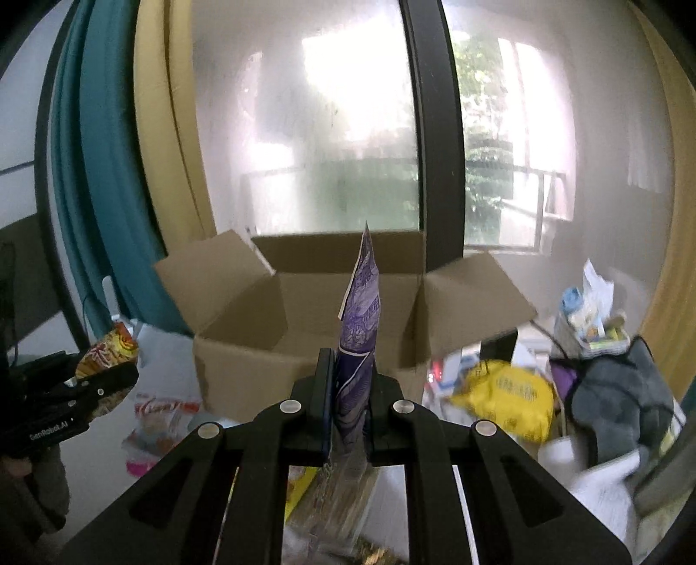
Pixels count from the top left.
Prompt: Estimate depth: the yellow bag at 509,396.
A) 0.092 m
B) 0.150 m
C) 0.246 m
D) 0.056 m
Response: C)

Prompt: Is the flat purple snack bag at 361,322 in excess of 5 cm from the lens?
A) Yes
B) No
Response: A)

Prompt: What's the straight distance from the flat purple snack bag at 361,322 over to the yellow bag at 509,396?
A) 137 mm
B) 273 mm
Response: B)

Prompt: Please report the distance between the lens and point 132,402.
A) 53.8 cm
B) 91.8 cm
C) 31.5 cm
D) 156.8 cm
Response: C)

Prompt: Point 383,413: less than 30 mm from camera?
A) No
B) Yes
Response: A)

